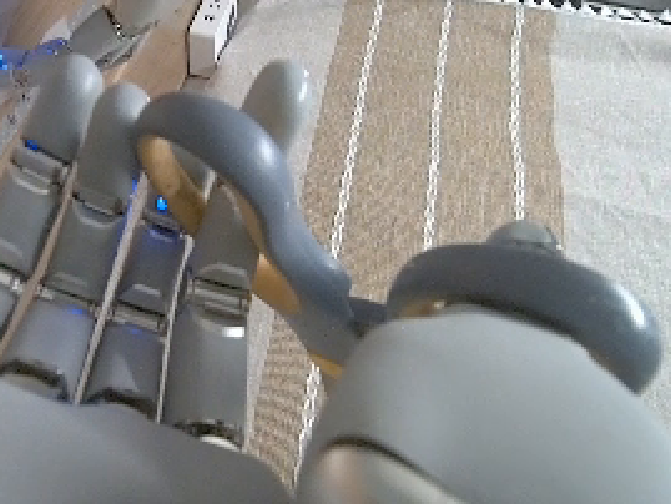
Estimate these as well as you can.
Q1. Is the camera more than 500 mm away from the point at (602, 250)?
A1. Yep

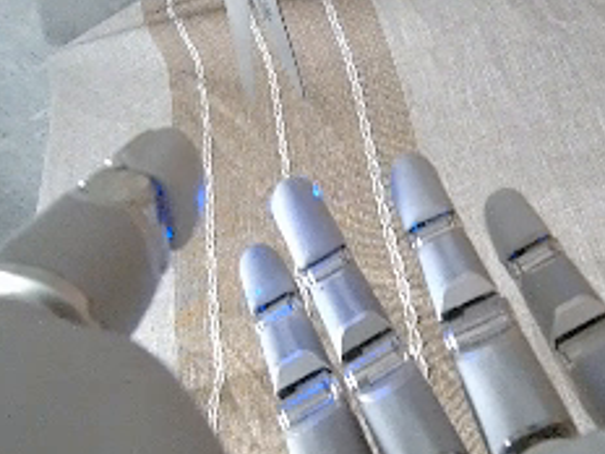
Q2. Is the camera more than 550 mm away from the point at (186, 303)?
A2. Yep

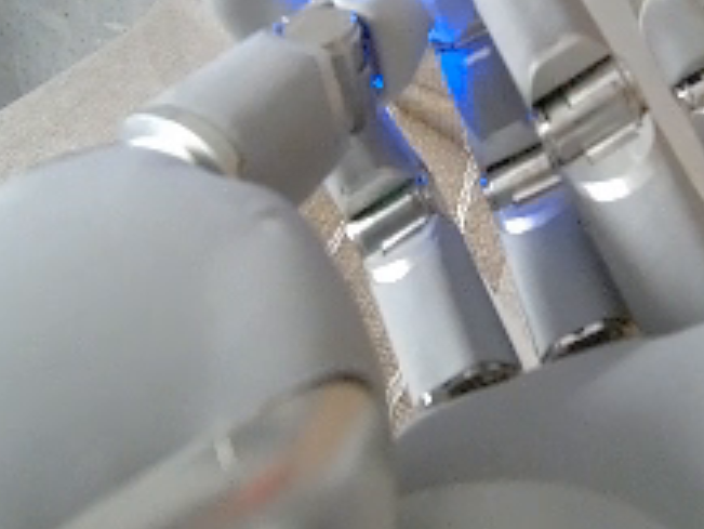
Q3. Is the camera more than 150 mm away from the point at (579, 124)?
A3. Nope

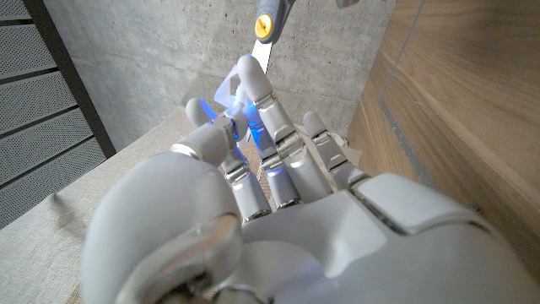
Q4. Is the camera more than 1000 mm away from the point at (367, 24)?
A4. Nope

